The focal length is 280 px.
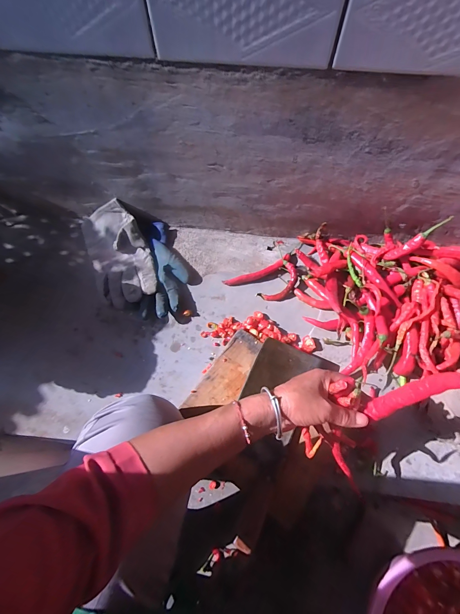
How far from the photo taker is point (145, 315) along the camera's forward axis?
543 millimetres

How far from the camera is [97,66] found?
37.6cm

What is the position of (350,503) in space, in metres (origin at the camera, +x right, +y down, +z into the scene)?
(0.274, 0.447, 0.643)

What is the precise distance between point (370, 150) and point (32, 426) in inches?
28.51

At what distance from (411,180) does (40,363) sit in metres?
0.727

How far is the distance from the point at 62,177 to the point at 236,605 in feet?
3.076

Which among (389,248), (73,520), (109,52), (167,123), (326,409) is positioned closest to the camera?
(73,520)

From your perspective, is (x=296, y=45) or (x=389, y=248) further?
(x=389, y=248)

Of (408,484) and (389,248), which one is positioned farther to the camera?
(389,248)

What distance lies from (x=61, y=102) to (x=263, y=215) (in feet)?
1.226

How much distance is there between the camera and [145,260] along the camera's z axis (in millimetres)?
590

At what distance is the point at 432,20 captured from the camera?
0.287 meters

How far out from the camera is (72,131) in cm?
46.9

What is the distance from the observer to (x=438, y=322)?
47.5 cm

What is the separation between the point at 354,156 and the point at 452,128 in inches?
4.71

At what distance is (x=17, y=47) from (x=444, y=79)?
1.768 ft

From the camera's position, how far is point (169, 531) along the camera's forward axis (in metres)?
0.374

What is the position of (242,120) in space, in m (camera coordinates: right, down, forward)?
(0.018, -0.265, 0.403)

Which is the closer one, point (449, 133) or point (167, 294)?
point (449, 133)

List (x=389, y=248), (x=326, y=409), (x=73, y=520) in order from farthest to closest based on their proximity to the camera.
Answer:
(x=389, y=248) → (x=326, y=409) → (x=73, y=520)

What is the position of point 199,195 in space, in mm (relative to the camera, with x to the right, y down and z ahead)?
(-59, -216, 550)

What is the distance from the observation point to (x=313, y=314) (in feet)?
1.818

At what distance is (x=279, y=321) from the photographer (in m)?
0.553
